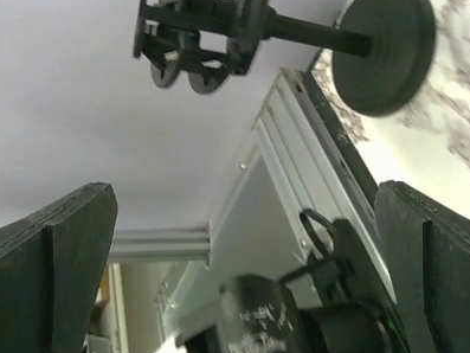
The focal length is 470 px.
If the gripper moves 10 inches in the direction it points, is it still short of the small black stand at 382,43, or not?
nope

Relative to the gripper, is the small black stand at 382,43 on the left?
nope

